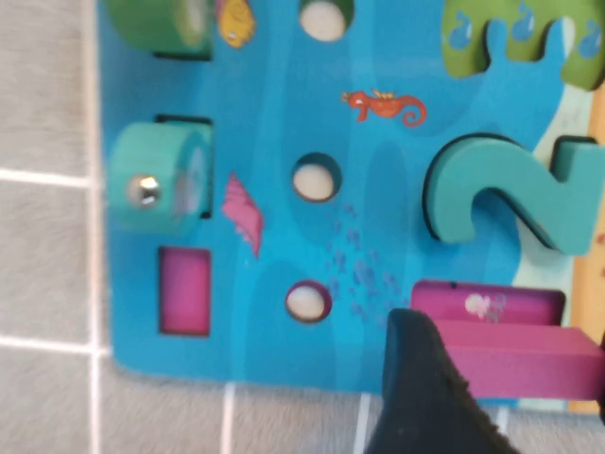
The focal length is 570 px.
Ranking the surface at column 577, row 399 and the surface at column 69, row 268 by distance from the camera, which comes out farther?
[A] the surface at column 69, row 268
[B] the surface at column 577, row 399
[A]
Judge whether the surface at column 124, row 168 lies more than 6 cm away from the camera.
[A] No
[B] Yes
[B]
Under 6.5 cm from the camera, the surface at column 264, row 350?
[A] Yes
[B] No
[B]
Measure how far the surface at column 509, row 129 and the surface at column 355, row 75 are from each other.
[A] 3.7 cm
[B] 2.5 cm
[A]
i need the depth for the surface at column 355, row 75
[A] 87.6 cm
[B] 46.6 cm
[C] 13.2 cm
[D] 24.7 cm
[C]
